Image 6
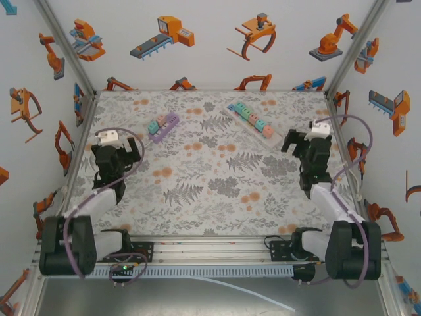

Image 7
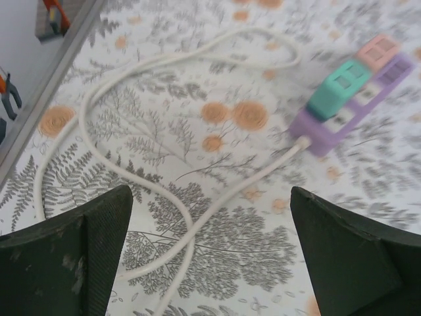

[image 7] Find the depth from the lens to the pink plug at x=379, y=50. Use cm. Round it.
Roughly 24 cm.

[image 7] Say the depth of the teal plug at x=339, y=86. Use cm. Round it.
Roughly 22 cm.

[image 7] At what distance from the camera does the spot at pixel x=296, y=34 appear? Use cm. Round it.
Roughly 35 cm.

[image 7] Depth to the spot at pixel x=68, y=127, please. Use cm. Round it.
Roughly 28 cm.

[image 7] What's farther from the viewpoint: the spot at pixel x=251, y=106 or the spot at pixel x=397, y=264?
The spot at pixel x=251, y=106.

